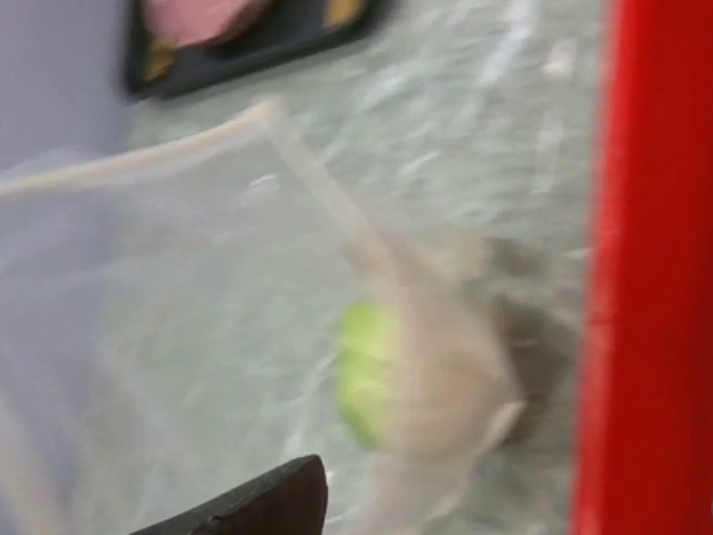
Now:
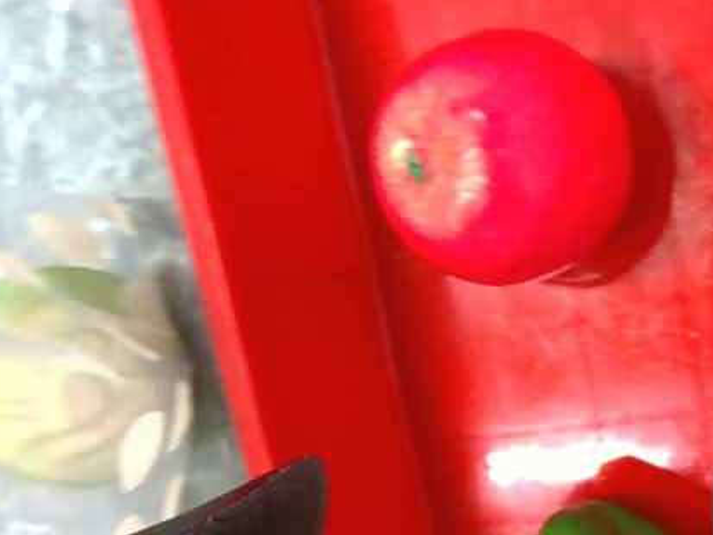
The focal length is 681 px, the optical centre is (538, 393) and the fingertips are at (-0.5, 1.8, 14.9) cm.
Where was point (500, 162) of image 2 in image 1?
out of view
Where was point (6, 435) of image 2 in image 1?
[369, 393]
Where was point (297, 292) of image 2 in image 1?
[650, 344]
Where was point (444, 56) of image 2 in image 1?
out of view
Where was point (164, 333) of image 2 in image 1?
[501, 352]
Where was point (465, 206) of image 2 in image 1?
out of view
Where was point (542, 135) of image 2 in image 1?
out of view
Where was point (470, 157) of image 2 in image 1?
out of view
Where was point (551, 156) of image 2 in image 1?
out of view
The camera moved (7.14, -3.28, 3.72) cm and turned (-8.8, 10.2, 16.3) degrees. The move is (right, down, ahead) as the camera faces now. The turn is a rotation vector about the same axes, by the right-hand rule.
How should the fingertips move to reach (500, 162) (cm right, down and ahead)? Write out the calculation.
Match in image 1: out of view, so can't triangulate
Depth by eye ~ 18.3 cm
Right of the camera = (x - centre x) * depth / focal length = (500 - 538) * 18.3 / 681 = -1.0 cm
Down from the camera = (y - centre y) * depth / focal length = (162 - 393) * 18.3 / 681 = -6.2 cm
Offset = (right, down, depth) - fingertips = (-1.0, -6.2, 18.3) - (-0.5, 1.8, 14.9) = (-0.5, -8.0, 3.4) cm
Between the fingers? no
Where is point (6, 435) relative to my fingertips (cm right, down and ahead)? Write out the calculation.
Match in image 1: (369, 393)
Lens distortion: small
With the camera's turn undone = (369, 393) rotated by (8.8, -10.2, -16.3) degrees = (225, 355)
Parallax in x = 225 - 6 = 219 px
Pixels from centre = 225 - 538 = -313 px
Depth = (focal length * move right - pixels from centre * move ahead) / parallax = (681 * 7.14 - (-313) * 3.72) / 219 = (4862.34 - (-1164.36)) / 219 = 6026.7 / 219 = 27.5 cm
Right of the camera ~ -21.8 cm
Down from the camera ~ 1.7 cm
Offset = (right, down, depth) - fingertips = (-21.8, 1.7, 27.5) - (-0.5, 1.8, 14.9) = (-21.3, -0.1, 12.6) cm
Between the fingers? no
